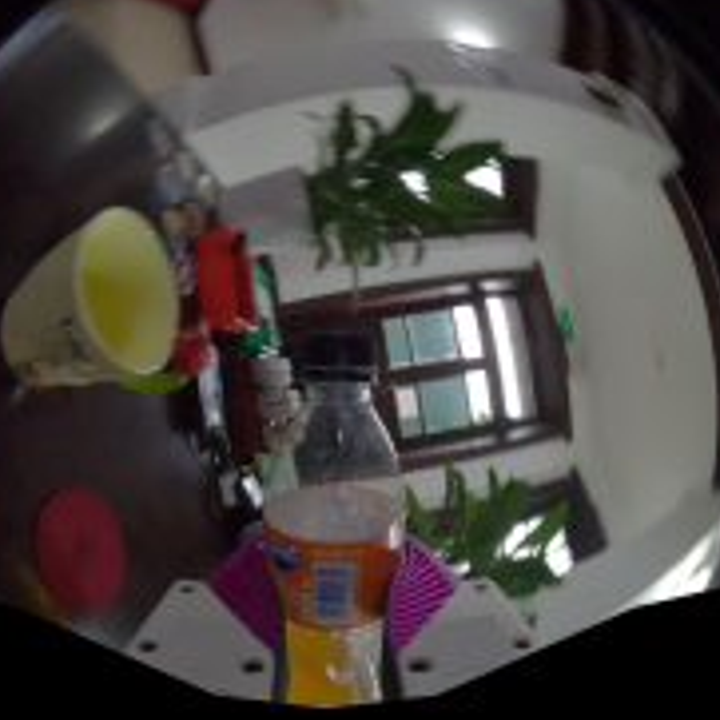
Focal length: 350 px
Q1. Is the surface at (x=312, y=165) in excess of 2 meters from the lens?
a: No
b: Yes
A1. a

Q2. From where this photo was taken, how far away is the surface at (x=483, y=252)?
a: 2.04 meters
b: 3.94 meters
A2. b

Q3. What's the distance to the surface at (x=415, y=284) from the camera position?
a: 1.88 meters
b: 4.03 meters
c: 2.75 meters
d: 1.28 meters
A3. b

